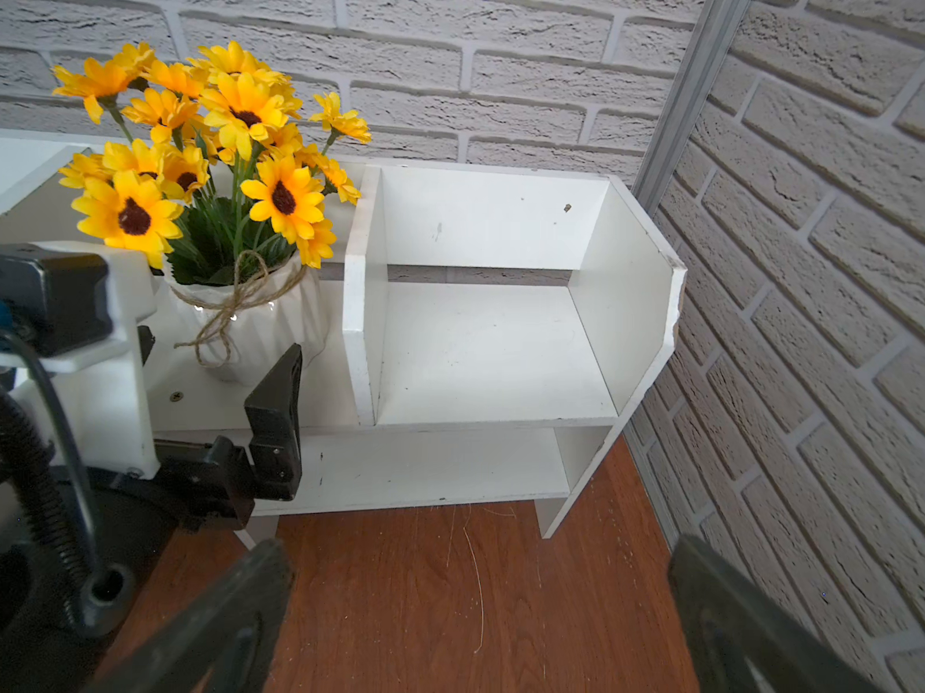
Should the end effector go left or right so it's aligned with the shelves at <625, 312>? right
Report the distance the shelves at <625, 312> lies ahead of the fingertips along the gripper's heading. Measure in inches. 8.2 inches
How far from the tips of my gripper is the twine-tied pot at <282, 324>? Measure in inches. 8.3 inches
